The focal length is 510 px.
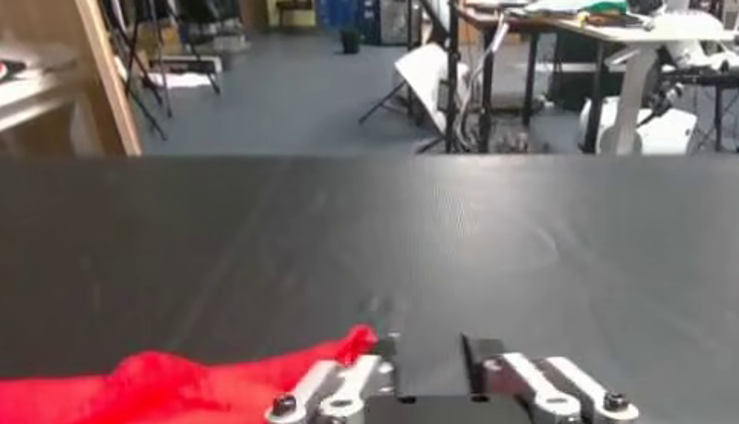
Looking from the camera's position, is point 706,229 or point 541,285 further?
point 706,229

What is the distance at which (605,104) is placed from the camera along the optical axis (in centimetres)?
260.8

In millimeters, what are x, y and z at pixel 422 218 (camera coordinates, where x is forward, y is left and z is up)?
(403, -43, -6)

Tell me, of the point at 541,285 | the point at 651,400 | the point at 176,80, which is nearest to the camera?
the point at 651,400

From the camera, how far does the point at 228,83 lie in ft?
14.449

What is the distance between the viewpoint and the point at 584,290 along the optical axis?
309 mm

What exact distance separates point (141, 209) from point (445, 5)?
336.1 cm

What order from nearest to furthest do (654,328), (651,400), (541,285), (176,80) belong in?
(651,400)
(654,328)
(541,285)
(176,80)

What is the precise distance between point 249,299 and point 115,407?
9.9 centimetres

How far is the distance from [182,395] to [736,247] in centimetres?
37.2

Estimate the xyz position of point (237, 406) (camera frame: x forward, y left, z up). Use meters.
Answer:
(0.238, 0.061, -0.091)

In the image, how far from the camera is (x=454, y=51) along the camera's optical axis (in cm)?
209.1

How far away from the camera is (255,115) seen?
3.531 m

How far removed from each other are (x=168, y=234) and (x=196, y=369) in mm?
172

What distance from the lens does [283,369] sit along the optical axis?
266 millimetres

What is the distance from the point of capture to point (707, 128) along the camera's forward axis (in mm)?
2736

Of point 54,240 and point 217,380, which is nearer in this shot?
point 217,380

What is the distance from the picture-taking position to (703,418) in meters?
0.216

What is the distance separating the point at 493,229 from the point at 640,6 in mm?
2355

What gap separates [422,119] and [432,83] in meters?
0.253

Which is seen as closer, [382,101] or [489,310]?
[489,310]

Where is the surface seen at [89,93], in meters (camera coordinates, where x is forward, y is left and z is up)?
(1.121, 0.588, 0.248)

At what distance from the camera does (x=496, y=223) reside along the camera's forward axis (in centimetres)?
39.2
